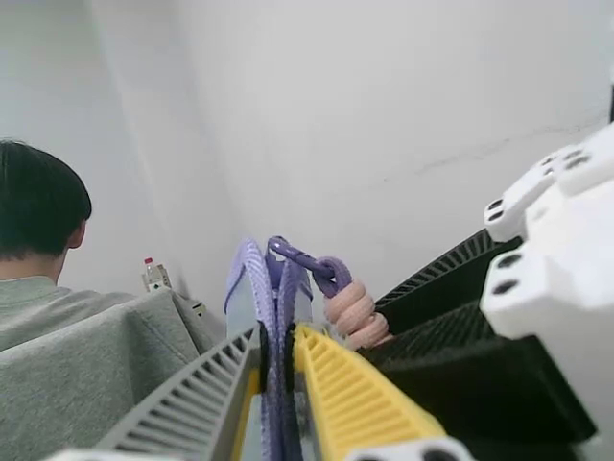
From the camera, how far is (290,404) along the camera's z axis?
0.121 m

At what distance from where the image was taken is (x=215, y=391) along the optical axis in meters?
0.092

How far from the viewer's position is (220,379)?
96 millimetres

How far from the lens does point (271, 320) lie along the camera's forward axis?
0.444ft

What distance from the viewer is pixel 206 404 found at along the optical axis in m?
0.088

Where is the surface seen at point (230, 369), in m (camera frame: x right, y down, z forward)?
(-0.016, 0.034, 0.103)

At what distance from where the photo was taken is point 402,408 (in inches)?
3.03

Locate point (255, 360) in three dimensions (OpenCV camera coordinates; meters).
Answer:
(-0.011, 0.036, 0.116)

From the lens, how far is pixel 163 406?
84 millimetres

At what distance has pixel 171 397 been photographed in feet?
0.287

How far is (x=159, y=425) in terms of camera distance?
80 millimetres

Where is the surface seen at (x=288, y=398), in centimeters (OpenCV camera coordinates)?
(-0.2, 4.8, 12.2)
